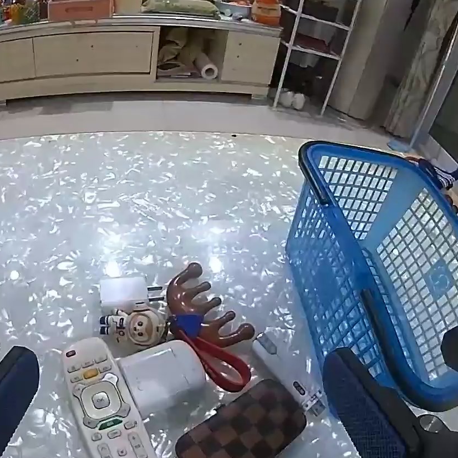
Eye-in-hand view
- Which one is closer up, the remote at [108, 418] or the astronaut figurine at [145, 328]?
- The remote.
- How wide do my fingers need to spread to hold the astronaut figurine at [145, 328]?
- 0.037 m.
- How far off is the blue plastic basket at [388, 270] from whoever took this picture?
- 0.394 m.
